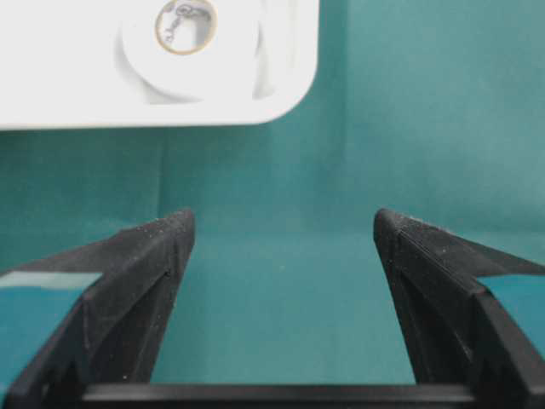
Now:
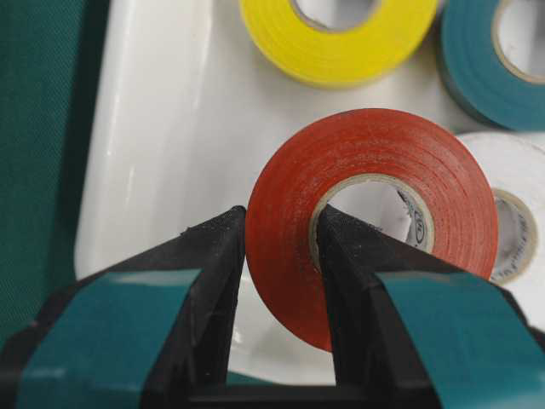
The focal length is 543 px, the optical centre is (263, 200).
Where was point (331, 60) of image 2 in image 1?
out of view
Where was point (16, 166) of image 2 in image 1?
out of view
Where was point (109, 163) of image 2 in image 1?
out of view
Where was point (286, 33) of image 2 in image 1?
out of view
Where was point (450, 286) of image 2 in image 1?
on the gripper
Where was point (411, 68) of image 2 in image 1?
out of view
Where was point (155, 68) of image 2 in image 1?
out of view
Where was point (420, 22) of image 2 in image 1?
out of view
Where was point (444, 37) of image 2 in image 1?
out of view
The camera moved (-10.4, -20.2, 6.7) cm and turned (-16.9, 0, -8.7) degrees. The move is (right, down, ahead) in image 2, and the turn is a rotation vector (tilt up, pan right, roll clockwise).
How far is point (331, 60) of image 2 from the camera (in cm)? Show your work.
In image 1: out of view, so can't triangulate
Depth by eye ≈ 20.1 cm
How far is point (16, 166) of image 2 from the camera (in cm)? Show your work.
In image 1: out of view, so can't triangulate
Depth by eye ≈ 24.6 cm
